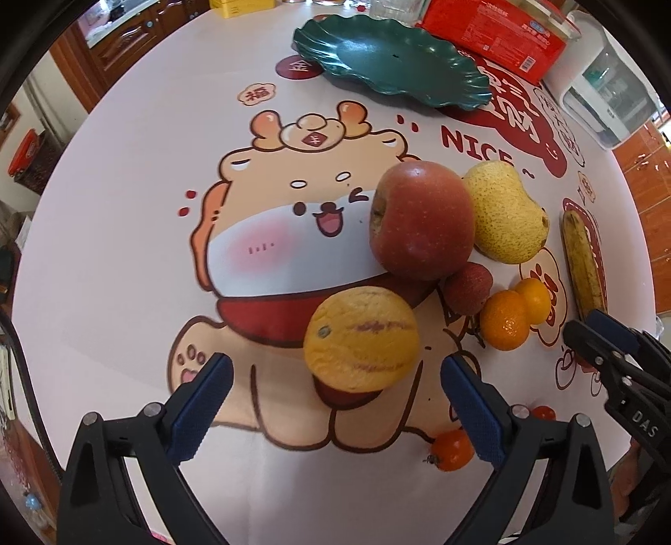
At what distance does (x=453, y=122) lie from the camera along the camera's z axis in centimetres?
20.2

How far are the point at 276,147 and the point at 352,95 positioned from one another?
0.097 meters

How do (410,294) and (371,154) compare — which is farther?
(371,154)

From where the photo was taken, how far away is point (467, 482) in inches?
5.25

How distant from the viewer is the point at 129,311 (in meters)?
0.136

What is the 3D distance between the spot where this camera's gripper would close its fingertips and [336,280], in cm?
4.4

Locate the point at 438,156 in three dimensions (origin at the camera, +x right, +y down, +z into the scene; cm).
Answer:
(8.8, -10.9, 18.7)

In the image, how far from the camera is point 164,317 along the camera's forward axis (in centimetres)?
13.8

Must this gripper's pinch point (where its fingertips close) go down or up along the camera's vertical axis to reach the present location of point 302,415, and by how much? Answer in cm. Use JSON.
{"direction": "down", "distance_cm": 4.2}

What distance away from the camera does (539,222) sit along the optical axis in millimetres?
117

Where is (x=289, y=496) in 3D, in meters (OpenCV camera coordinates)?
(-0.029, 0.137, 0.123)

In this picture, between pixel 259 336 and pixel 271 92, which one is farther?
pixel 271 92

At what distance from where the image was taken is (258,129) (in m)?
0.174

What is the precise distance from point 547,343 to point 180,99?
42.2 cm

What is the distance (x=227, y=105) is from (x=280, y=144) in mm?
80

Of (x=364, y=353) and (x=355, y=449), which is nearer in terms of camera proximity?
(x=364, y=353)

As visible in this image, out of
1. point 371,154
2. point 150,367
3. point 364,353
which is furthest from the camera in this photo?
point 371,154

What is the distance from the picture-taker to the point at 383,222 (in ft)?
0.382

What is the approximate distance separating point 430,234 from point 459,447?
12.5 centimetres

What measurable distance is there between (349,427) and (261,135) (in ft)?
0.712

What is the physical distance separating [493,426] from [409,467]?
106 millimetres

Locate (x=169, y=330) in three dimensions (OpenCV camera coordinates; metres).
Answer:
(-0.104, 0.029, 0.137)

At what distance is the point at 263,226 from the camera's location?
0.157m

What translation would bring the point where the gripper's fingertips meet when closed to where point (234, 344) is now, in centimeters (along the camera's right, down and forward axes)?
(-5.8, 0.0, 1.0)

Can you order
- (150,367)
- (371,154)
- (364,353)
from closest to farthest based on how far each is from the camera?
(364,353)
(150,367)
(371,154)

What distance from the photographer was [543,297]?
5.53 inches

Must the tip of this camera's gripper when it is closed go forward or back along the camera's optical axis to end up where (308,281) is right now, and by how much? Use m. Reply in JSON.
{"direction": "forward", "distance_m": 0.022}
